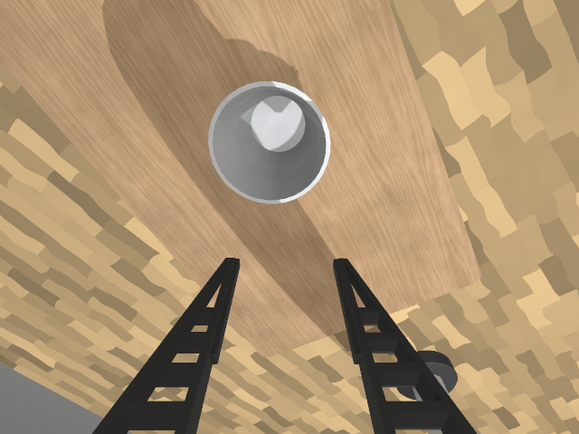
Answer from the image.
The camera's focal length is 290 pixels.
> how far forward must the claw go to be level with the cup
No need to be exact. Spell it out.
two hundred millimetres
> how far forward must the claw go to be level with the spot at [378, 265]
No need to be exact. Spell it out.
one hundred ninety-five millimetres
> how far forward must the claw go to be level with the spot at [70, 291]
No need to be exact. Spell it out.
two hundred eleven millimetres
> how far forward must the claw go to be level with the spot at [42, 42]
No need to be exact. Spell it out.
two hundred thirteen millimetres
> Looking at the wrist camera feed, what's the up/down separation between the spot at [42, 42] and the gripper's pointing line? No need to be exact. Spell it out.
eighty-five millimetres up
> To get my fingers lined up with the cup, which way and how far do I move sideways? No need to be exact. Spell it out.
eighteen millimetres to the left
